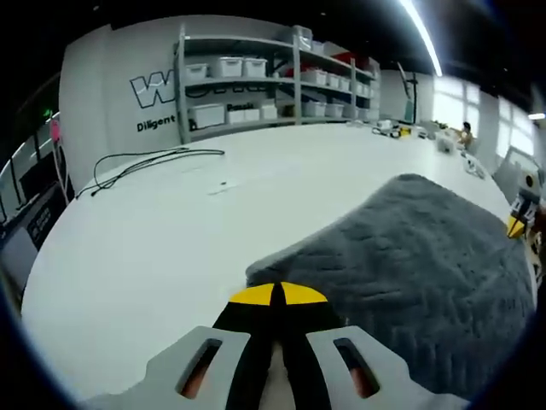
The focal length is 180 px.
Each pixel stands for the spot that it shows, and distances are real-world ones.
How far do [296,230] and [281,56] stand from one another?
3.180 metres

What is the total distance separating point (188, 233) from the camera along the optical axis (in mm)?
182

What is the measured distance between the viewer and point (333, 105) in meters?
2.861

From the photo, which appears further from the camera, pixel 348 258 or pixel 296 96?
pixel 296 96

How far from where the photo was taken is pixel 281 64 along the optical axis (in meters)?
2.369

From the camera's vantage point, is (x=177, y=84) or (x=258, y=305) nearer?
(x=258, y=305)

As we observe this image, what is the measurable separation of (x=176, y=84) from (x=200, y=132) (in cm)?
89.0

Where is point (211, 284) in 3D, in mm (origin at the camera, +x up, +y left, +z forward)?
(-62, 52, 127)

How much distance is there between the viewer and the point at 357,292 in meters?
0.102

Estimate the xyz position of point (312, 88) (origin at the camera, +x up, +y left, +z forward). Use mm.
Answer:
(2097, -651, 2733)

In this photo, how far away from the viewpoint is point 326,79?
7.950 feet

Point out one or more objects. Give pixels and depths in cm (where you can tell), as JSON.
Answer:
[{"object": "bench", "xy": [153, 231], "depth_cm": 18.2}, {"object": "grey towel", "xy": [427, 272]}, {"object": "black cable", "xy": [147, 162]}]

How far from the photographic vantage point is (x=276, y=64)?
2347mm

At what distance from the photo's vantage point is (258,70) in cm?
171.0

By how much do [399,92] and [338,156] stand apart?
5498 mm

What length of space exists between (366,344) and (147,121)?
2.567m

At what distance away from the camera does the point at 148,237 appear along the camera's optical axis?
0.173 m

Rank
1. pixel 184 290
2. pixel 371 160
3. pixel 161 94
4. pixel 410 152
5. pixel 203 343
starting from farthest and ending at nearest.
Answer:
1. pixel 161 94
2. pixel 410 152
3. pixel 371 160
4. pixel 184 290
5. pixel 203 343
